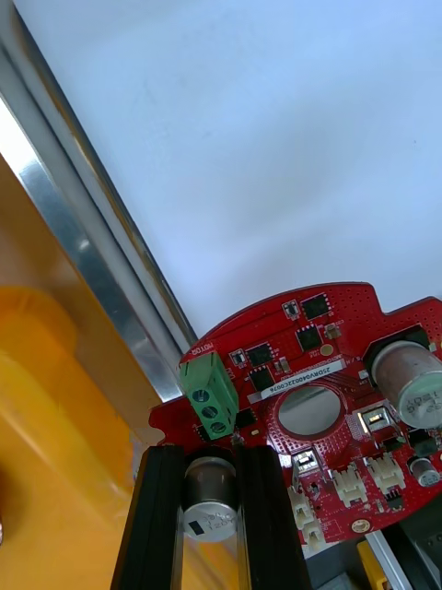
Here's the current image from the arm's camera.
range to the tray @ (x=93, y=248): 13.8 centimetres.
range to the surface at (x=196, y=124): 15.4 centimetres.
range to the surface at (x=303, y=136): 16.2 centimetres.
